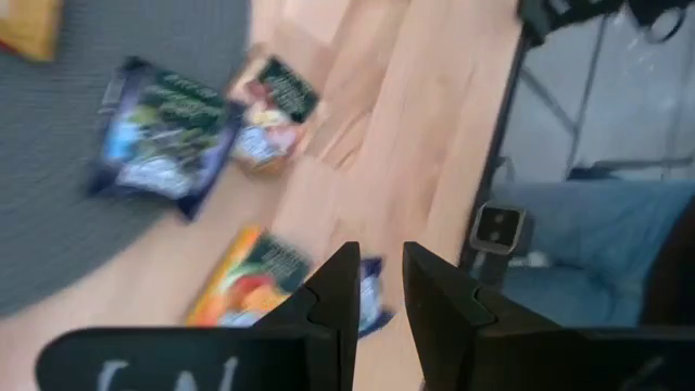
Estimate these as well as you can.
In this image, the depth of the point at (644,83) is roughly 2.766 m.
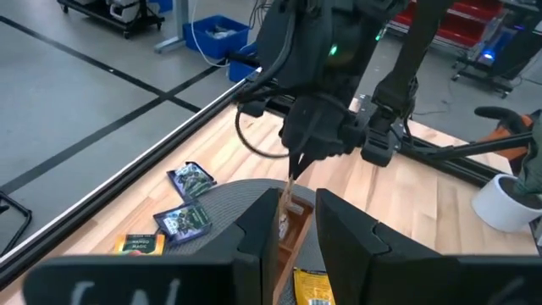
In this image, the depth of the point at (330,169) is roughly 0.592 m.
